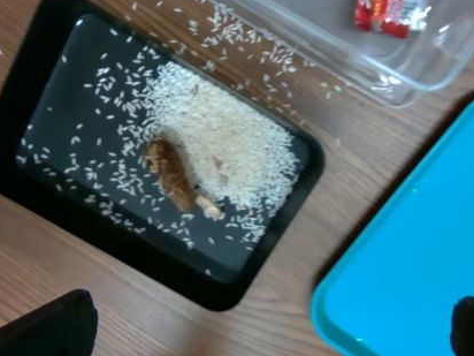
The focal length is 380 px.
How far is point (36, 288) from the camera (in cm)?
38.4
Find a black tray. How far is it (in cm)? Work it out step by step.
Position in the image: (46, 103)
Endpoints: (9, 76), (279, 236)
Span in pixels = sqrt((279 - 9)^2 + (236 - 76)^2) = 314 px
Actual span: about 28.4 cm
Distance from the camera = focal length * actual span / span in pixels = 380 * 28.4 / 314 = 34.4 cm
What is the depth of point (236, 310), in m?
0.386
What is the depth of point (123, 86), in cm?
34.2
